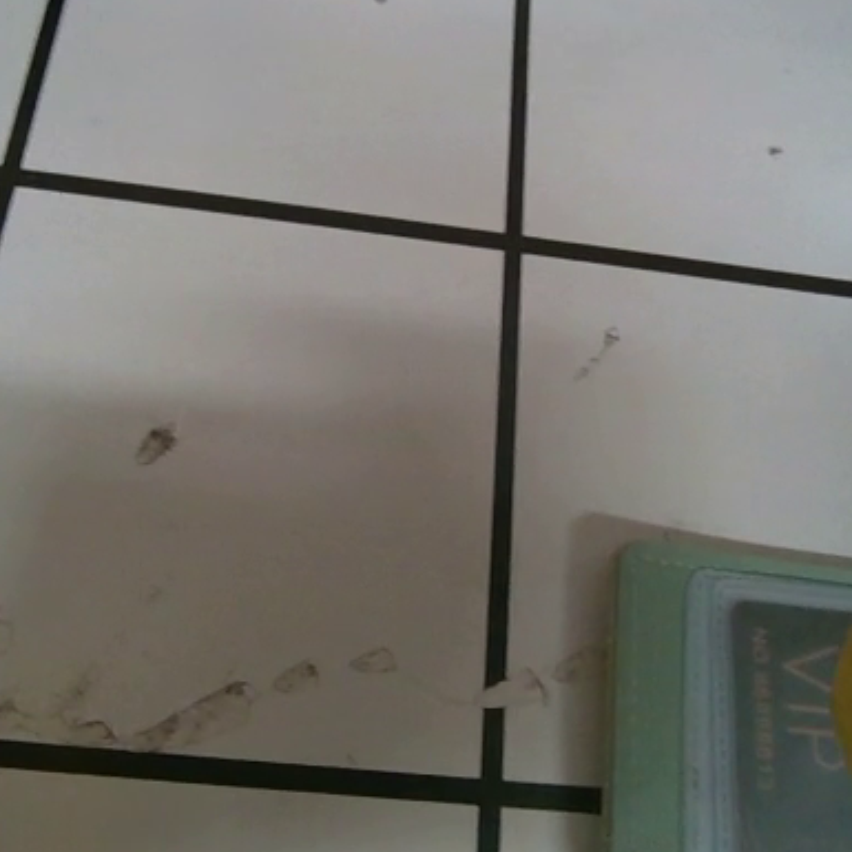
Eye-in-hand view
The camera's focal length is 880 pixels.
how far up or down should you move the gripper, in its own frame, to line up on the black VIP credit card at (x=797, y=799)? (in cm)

Down by 5.5 cm

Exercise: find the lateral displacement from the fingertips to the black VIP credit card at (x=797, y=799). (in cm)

Right by 6.4 cm

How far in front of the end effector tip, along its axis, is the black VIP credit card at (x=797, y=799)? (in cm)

2.4 cm

